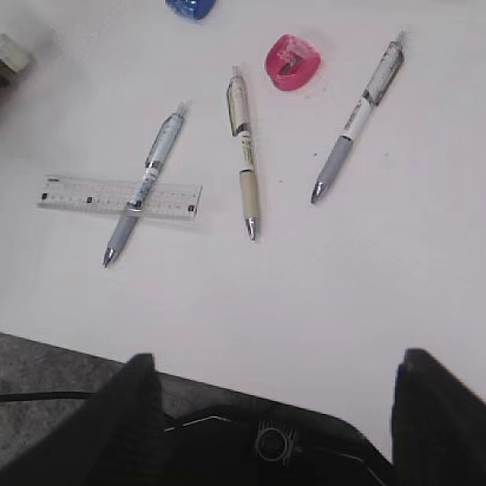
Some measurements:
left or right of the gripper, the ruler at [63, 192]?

Left.

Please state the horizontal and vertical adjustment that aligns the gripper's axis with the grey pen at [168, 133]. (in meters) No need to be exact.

0.08 meters to the left, 0.04 meters down.

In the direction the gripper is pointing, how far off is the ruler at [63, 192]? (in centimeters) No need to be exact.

38 centimeters.

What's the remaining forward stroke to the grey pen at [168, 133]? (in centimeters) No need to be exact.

38 centimeters.

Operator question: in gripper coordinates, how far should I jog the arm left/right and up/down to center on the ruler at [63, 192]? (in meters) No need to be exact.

0.18 meters to the left, 0.09 meters down.

